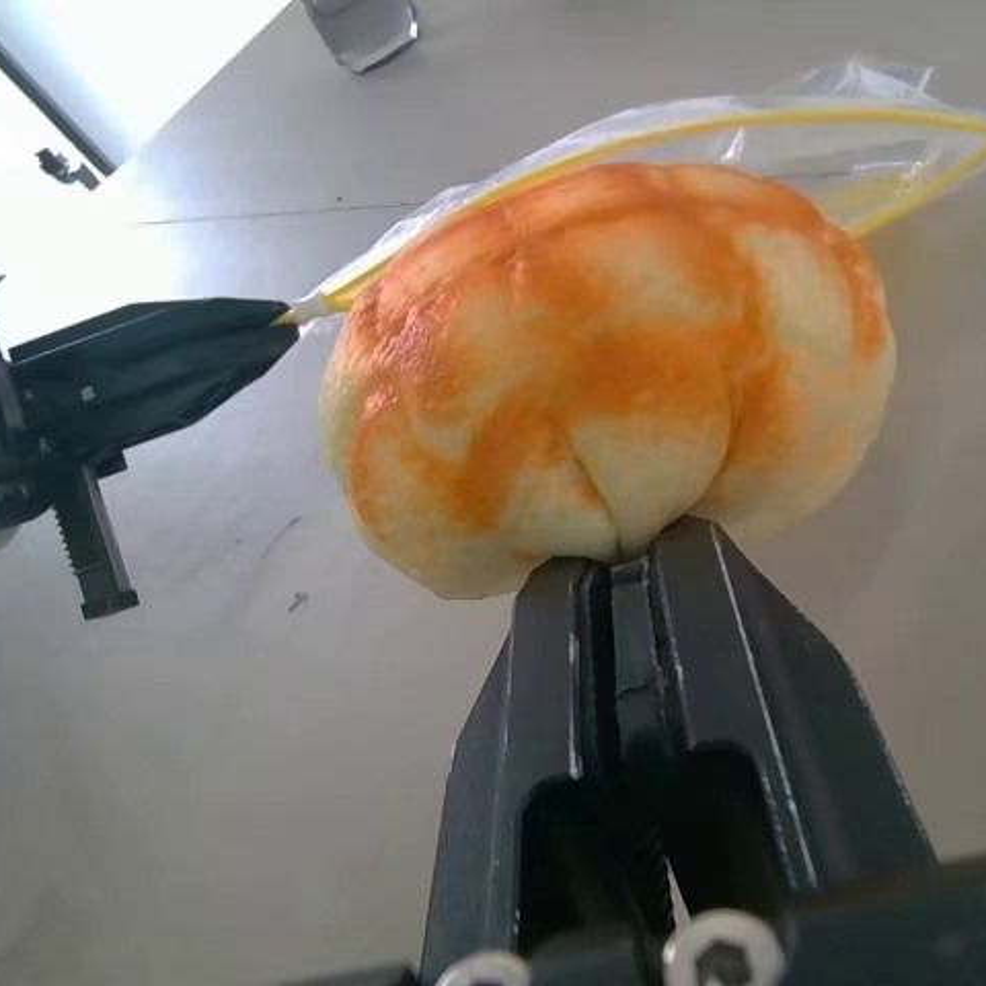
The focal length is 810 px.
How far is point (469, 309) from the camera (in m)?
0.082
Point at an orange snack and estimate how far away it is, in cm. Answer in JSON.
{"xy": [617, 350], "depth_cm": 7.9}
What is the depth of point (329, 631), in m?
0.253
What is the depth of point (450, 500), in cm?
8.6
